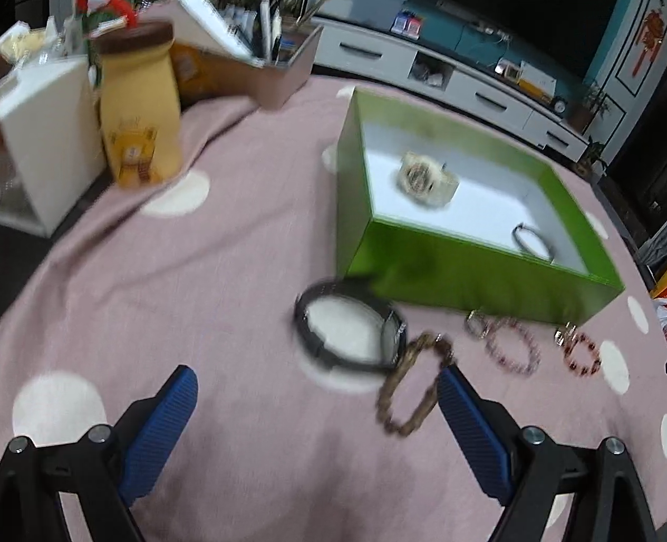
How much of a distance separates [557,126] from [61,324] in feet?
8.078

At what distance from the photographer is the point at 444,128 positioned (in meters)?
0.323

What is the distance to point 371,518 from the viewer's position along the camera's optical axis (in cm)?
13.8

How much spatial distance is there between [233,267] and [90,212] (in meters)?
0.132

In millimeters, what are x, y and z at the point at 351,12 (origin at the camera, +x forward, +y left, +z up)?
(1320, -117, 1372)

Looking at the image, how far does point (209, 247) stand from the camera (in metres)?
0.220

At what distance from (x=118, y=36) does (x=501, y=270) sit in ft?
1.007

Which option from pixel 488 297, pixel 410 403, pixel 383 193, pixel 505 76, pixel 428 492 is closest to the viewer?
pixel 428 492

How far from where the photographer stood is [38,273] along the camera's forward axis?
14.2 centimetres

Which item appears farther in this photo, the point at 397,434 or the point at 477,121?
the point at 477,121

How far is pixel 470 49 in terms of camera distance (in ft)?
5.291

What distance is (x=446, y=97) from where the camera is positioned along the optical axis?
1641 millimetres

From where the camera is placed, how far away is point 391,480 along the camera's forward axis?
15.4 cm

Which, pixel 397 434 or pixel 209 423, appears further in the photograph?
pixel 397 434

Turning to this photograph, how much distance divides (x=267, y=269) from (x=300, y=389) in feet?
0.286

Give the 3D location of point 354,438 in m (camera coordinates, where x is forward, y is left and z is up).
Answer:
(0.165, -0.013, -0.094)

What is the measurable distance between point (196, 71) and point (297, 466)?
37.3 cm

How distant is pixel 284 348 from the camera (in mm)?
190

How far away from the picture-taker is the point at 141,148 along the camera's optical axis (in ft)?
0.688

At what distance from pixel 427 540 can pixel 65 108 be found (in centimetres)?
38.0

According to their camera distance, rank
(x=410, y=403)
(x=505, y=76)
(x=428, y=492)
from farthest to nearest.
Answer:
(x=505, y=76), (x=410, y=403), (x=428, y=492)

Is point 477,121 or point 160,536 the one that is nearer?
point 160,536

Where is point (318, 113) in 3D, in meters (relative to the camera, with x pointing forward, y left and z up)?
(0.391, 0.017, 0.206)
